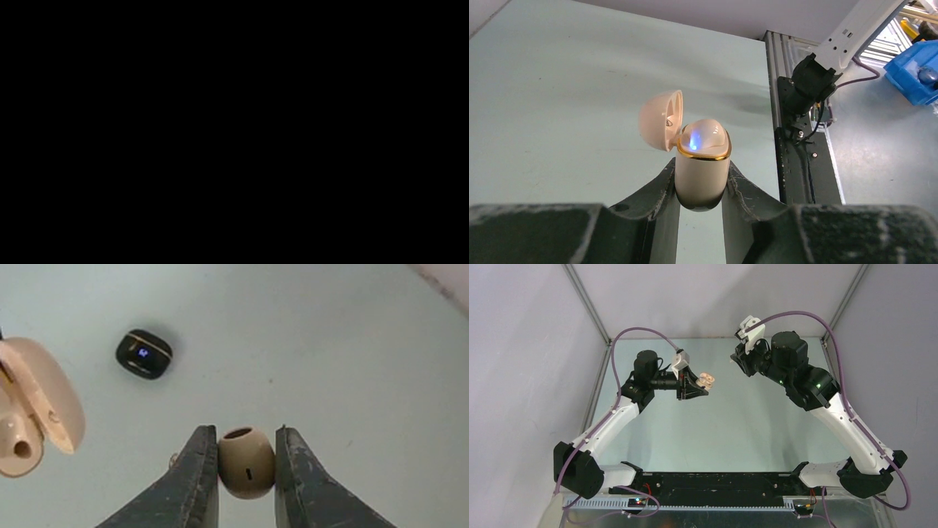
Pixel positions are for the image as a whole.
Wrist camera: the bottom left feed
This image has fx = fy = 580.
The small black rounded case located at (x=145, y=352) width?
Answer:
approximately 5.3 cm
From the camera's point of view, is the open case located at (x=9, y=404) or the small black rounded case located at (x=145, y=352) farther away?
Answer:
the small black rounded case
